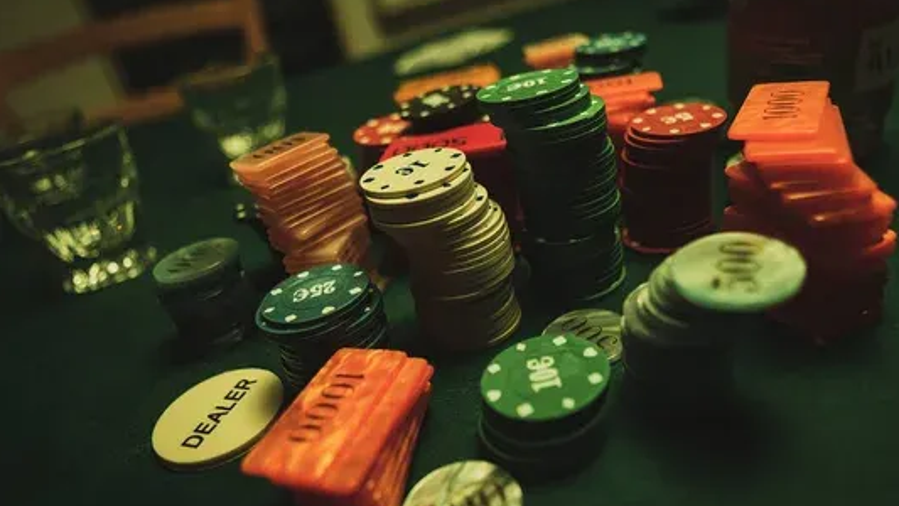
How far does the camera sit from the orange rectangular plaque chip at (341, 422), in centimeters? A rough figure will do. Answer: 28
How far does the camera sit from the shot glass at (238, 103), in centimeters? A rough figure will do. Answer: 51
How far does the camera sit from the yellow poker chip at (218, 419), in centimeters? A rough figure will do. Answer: 32
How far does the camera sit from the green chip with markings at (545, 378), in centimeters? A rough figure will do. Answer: 28
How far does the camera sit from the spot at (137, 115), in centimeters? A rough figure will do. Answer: 67
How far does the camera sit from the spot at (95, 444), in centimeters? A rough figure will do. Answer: 32
